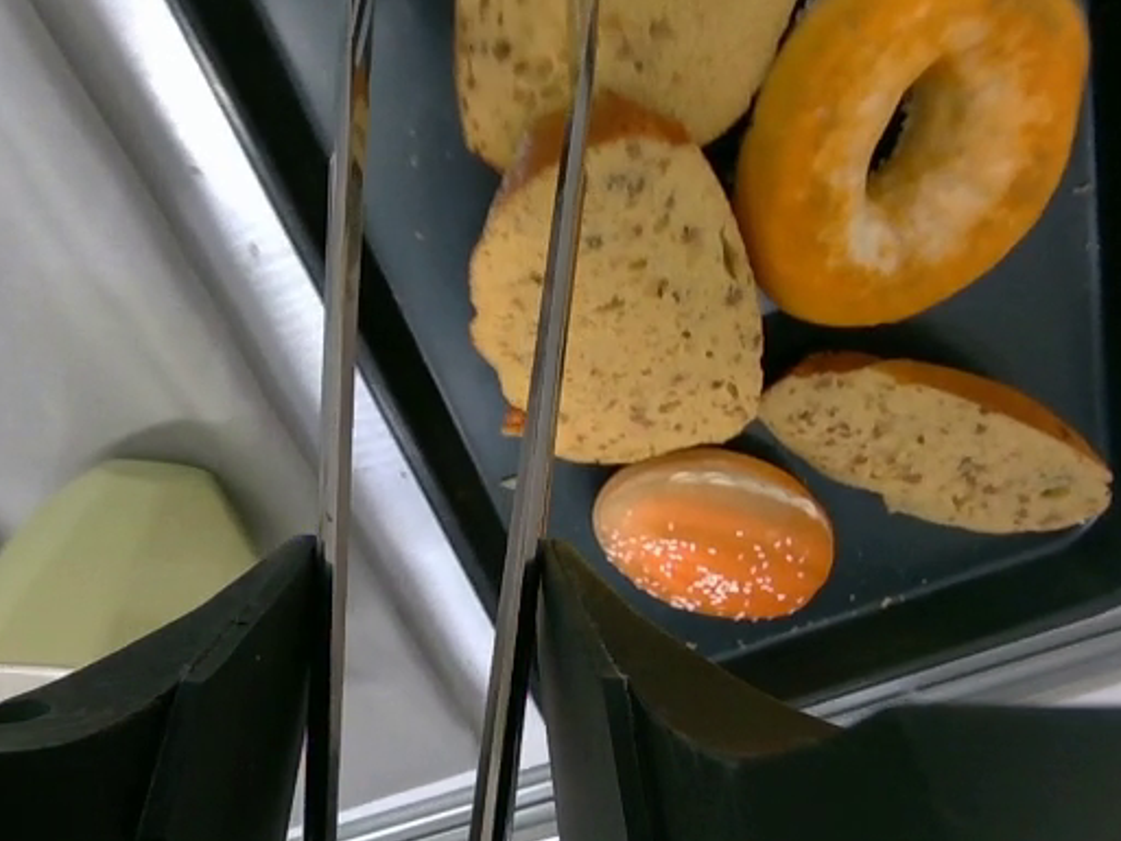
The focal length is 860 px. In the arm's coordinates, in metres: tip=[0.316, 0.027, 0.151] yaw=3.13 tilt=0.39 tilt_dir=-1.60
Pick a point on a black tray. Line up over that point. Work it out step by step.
Black tray: pixel (918, 595)
Going straight down, the gripper lands at: (441, 309)
Gap right in the image: about 0.185 m
Gap up in the image: about -0.118 m
Image right, in the arm's axes = (cos(yaw), sin(yaw)) = (cos(3.13), sin(3.13)) = (-1.000, 0.012)
Image up, in the arm's axes = (-sin(yaw), cos(yaw)) = (-0.012, -1.000)
Move = gap right * image right + gap up * image up = 0.185 * (-1.000, 0.012) + (-0.118) * (-0.012, -1.000) = (-0.184, 0.120) m
New position = tip + move = (0.316, 0.027) + (-0.184, 0.120) = (0.132, 0.147) m
Distance to move = sqrt((-0.184)^2 + 0.120^2) = 0.220 m
Lined up already (within 0.02 m)? 0.220 >= 0.02, so no
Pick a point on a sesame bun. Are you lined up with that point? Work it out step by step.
Sesame bun: pixel (715, 531)
Going straight down, the gripper lands at: (441, 309)
Gap right in the image: about 0.085 m
Gap up in the image: about -0.060 m
Image right, in the arm's axes = (cos(yaw), sin(yaw)) = (cos(3.13), sin(3.13)) = (-1.000, 0.012)
Image up, in the arm's axes = (-sin(yaw), cos(yaw)) = (-0.012, -1.000)
Move = gap right * image right + gap up * image up = 0.085 * (-1.000, 0.012) + (-0.060) * (-0.012, -1.000) = (-0.084, 0.061) m
New position = tip + move = (0.316, 0.027) + (-0.084, 0.061) = (0.232, 0.088) m
Distance to move = sqrt((-0.084)^2 + 0.061^2) = 0.104 m
Lined up (within 0.02 m)? 0.104 >= 0.02, so no
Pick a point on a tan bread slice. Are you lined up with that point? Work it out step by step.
Tan bread slice: pixel (958, 448)
Going straight down, the gripper lands at: (441, 309)
Gap right in the image: about 0.160 m
Gap up in the image: about -0.035 m
Image right, in the arm's axes = (cos(yaw), sin(yaw)) = (cos(3.13), sin(3.13)) = (-1.000, 0.012)
Image up, in the arm's axes = (-sin(yaw), cos(yaw)) = (-0.012, -1.000)
Move = gap right * image right + gap up * image up = 0.160 * (-1.000, 0.012) + (-0.035) * (-0.012, -1.000) = (-0.160, 0.037) m
New position = tip + move = (0.316, 0.027) + (-0.160, 0.037) = (0.156, 0.064) m
Distance to move = sqrt((-0.160)^2 + 0.037^2) = 0.164 m
Lined up (within 0.02 m)? 0.164 >= 0.02, so no
